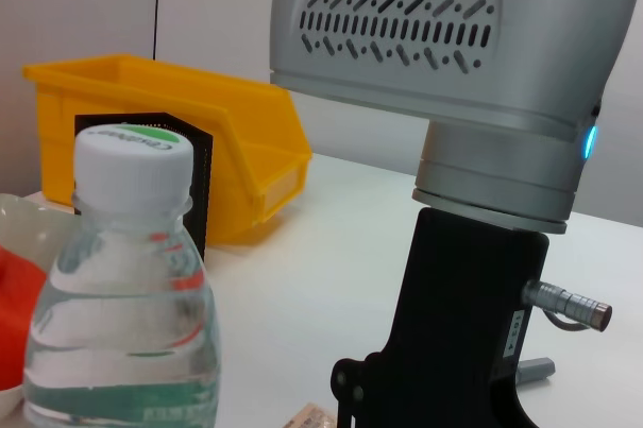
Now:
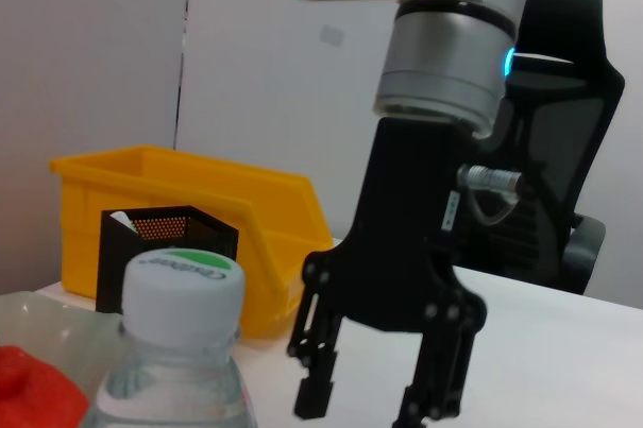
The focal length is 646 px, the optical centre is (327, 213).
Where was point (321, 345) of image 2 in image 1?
moved
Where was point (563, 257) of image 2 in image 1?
hidden
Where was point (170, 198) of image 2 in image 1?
[145, 104]
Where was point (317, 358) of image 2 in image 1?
moved
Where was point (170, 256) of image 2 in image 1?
[119, 129]
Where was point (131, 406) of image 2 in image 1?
[86, 269]
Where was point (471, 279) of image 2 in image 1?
hidden
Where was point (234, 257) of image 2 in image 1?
[209, 162]
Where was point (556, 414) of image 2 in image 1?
hidden
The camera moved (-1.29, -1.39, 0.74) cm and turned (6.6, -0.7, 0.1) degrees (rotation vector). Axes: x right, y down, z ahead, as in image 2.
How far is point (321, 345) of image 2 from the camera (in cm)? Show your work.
In image 1: it moved, so can't triangulate
Estimated depth ≈ 33.5 cm
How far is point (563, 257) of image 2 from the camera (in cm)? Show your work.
In image 1: hidden, so can't triangulate
Estimated depth ≈ 128.8 cm
